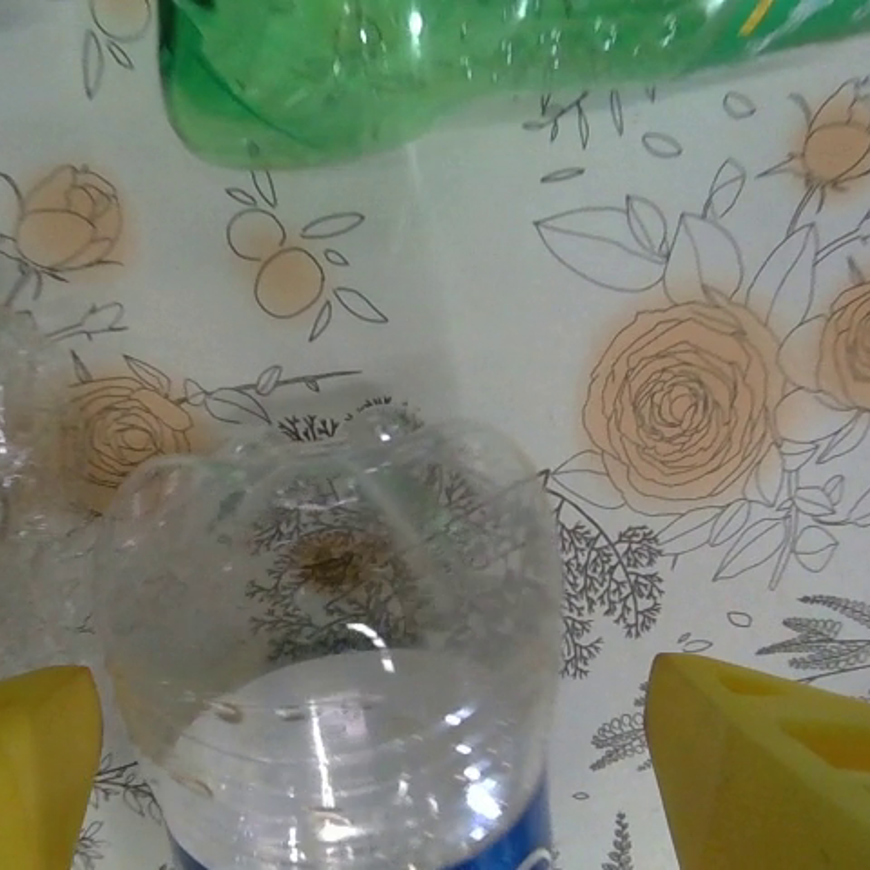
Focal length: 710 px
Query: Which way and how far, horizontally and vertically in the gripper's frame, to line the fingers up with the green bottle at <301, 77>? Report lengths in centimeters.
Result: The gripper should go 1.1cm to the left and 7.5cm up.
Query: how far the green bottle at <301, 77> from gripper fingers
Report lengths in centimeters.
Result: 9.7cm in a straight line.
